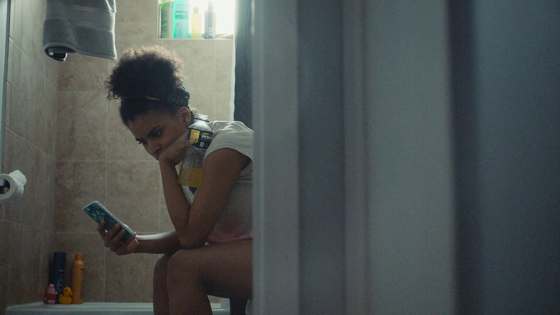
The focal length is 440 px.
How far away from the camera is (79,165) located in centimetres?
219

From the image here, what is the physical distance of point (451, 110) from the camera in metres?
0.24

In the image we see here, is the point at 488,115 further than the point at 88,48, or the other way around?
the point at 88,48

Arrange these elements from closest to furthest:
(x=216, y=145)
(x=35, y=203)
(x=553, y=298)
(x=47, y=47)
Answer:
1. (x=553, y=298)
2. (x=216, y=145)
3. (x=47, y=47)
4. (x=35, y=203)

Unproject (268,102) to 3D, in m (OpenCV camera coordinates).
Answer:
(-0.01, -0.03, 0.26)

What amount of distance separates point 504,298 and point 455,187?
0.20 ft

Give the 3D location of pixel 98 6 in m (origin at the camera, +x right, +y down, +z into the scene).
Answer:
(-0.52, -0.43, 1.26)

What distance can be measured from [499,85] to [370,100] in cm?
7

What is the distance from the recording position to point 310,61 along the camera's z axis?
26cm

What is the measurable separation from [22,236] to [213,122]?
1.07 m

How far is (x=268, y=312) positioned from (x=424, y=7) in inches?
7.6

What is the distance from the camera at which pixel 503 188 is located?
0.23 meters

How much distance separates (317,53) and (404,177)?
0.29 feet

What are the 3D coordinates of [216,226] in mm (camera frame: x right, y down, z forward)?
(-151, 164, 1061)

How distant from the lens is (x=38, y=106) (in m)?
1.91

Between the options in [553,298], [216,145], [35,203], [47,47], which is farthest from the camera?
[35,203]

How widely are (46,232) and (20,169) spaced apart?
19.5 inches

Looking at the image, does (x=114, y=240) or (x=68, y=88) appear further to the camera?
(x=68, y=88)

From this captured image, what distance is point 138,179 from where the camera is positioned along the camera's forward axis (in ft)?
7.24

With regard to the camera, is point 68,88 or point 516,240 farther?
point 68,88

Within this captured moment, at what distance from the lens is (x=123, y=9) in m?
2.28

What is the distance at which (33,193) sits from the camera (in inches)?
72.2

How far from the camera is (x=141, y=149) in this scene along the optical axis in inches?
87.4
